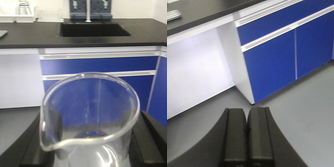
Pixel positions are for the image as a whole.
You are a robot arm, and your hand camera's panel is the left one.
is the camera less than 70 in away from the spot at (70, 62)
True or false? True.
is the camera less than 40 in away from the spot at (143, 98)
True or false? False.
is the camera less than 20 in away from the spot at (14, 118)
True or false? False.
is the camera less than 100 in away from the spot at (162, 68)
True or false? True.
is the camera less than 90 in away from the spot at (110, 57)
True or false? True.
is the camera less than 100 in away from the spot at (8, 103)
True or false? True.
